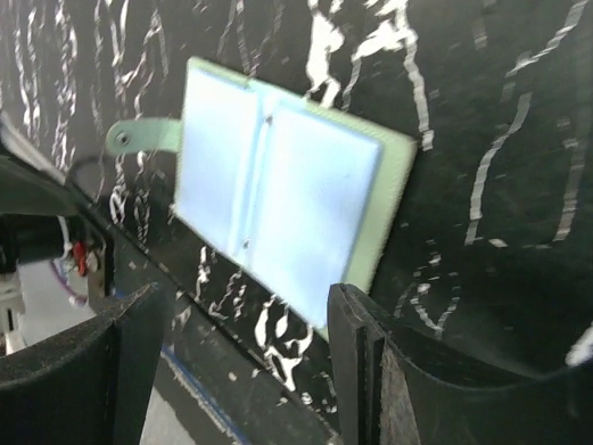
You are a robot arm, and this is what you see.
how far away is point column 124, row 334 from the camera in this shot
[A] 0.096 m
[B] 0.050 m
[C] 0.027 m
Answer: [A] 0.096 m
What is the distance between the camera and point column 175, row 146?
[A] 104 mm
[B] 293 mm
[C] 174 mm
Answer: [B] 293 mm
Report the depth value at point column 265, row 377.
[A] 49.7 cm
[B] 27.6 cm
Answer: [B] 27.6 cm
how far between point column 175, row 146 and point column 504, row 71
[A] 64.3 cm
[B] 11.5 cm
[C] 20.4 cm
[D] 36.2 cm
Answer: [C] 20.4 cm
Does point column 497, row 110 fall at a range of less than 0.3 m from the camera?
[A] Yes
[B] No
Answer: [A] Yes
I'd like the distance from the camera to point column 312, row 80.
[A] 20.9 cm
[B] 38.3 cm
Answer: [A] 20.9 cm
